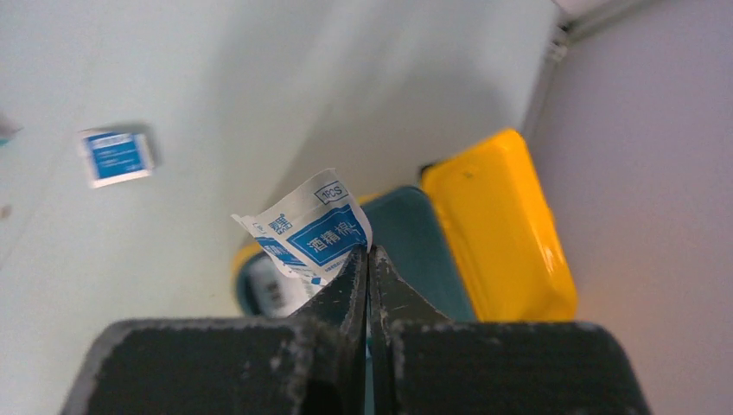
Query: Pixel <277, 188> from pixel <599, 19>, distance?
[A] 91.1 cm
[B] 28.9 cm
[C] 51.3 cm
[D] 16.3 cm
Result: C
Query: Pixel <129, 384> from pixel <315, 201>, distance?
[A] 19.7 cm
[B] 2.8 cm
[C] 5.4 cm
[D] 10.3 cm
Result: D
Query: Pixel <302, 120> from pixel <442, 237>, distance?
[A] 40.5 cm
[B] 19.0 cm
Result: B
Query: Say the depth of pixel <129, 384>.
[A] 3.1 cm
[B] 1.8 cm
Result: A
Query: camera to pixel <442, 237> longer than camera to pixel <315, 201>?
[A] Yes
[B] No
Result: A
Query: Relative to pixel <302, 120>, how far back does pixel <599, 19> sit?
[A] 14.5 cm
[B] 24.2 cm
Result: A
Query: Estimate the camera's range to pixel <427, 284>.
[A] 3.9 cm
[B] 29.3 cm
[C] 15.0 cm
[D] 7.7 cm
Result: B
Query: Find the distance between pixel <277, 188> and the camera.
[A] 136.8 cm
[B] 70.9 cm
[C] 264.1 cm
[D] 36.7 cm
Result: D
